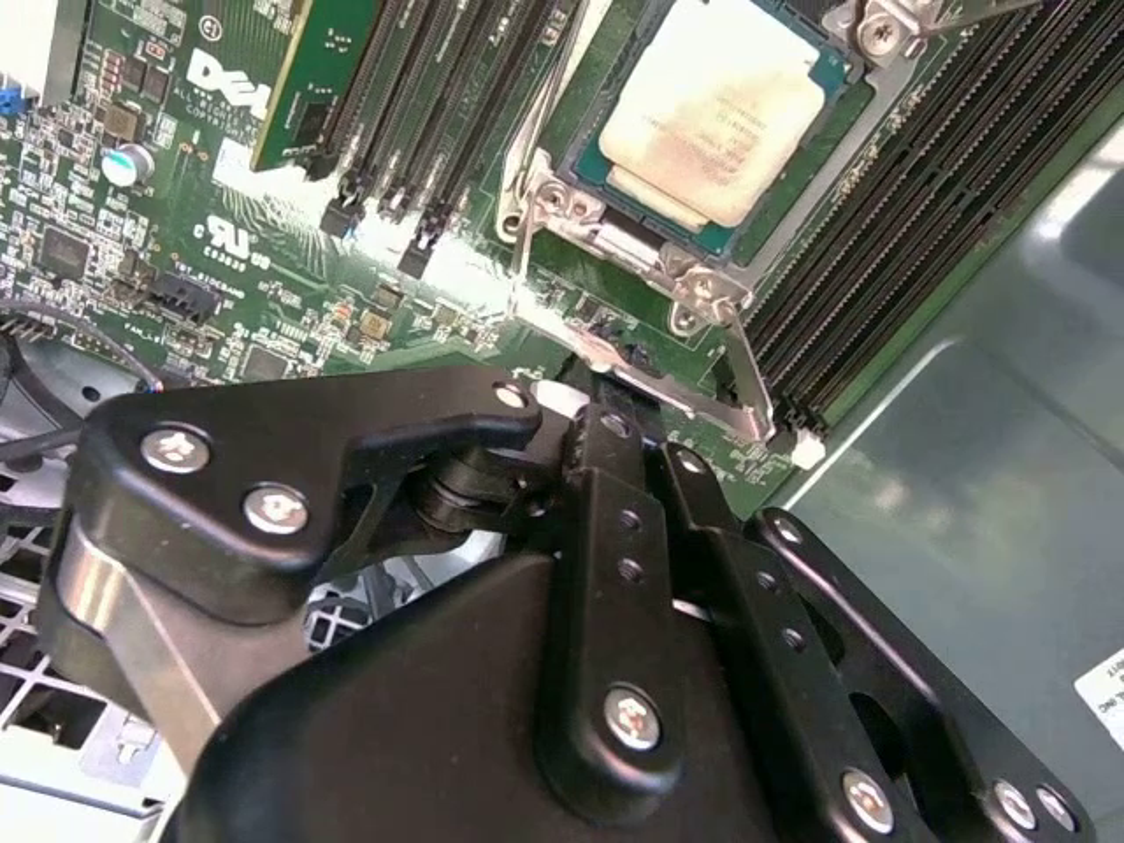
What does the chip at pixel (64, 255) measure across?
About 1.2 centimetres.

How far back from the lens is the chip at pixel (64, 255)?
About 18.6 centimetres.

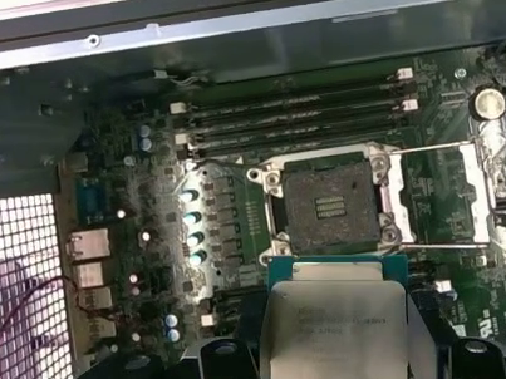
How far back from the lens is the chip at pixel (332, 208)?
About 32.4 centimetres.

